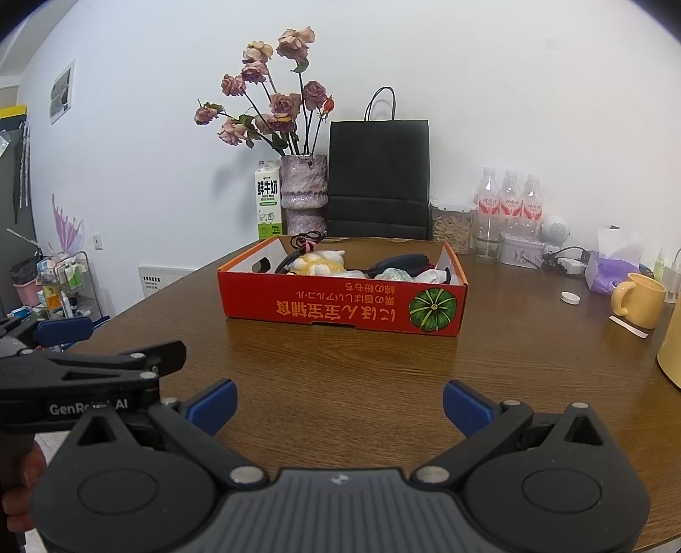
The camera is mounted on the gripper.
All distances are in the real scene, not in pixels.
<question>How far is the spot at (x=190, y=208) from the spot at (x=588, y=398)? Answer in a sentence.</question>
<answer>I'd say 1248 mm.</answer>
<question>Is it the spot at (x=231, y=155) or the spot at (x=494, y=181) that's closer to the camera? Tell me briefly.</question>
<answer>The spot at (x=494, y=181), by the look of it.</answer>
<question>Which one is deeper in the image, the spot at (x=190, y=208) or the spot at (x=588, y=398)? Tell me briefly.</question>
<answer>The spot at (x=190, y=208), by depth.</answer>
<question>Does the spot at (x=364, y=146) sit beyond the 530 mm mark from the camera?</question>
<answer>yep</answer>
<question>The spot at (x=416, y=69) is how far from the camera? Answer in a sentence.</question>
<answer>Its depth is about 659 mm.</answer>
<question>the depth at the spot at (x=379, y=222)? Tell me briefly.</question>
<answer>Roughly 763 mm from the viewpoint.</answer>
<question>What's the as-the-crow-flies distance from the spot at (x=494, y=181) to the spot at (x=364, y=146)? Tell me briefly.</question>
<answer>About 344 mm, straight-line.</answer>
